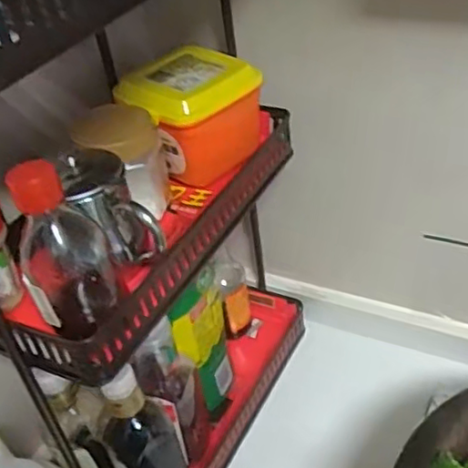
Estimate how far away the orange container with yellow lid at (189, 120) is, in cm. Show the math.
Edges: (165, 55), (243, 162)
True size ≈ 13.0 cm
Size in the image = √((243 - 165)² + (162 - 55)²) = 132 px
Focal length ≈ 630 px
Distance from the camera = focal length × true size / size in the image = 630 × 13.0 / 132 = 62.0 cm
